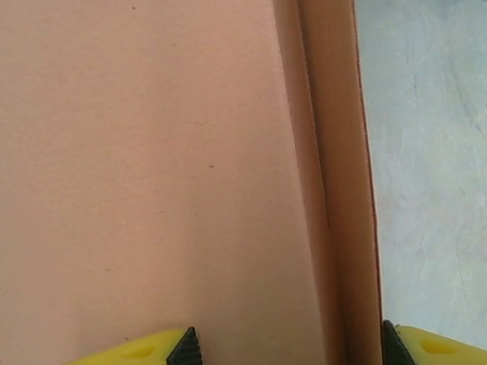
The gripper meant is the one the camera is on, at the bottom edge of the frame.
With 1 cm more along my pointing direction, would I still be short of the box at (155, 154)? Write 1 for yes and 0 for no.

1

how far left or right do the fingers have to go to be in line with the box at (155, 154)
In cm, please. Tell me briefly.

About 3.0 cm left, I think.

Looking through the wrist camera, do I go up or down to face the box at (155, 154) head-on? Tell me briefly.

Go up.

